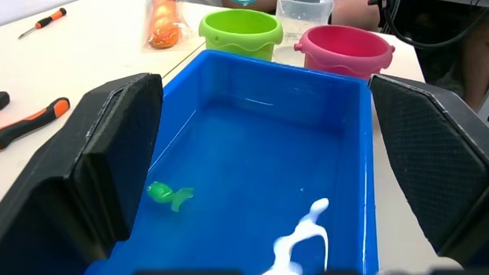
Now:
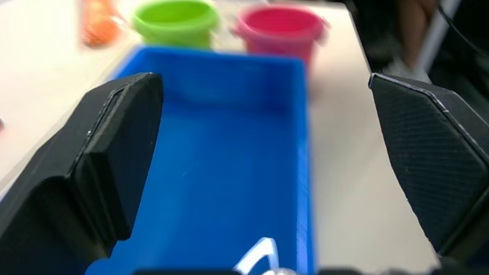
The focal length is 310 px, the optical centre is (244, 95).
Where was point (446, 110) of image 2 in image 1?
on the gripper
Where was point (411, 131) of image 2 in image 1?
on the gripper
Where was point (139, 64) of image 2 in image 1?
[200, 68]
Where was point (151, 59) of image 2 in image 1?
[213, 64]
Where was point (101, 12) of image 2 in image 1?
[168, 16]
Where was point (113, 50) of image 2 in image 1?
[178, 53]
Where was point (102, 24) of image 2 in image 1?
[168, 28]
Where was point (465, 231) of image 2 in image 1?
on the gripper
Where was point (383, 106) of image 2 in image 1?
on the gripper
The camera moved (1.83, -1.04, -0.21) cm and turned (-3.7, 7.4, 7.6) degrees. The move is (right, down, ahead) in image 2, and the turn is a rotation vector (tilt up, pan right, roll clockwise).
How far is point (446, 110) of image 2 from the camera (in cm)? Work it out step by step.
In image 1: it moves with the camera, so can't triangulate
Depth by eye ≈ 6.6 cm
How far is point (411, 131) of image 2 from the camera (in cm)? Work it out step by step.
In image 1: it moves with the camera, so can't triangulate
Depth by eye ≈ 7.5 cm
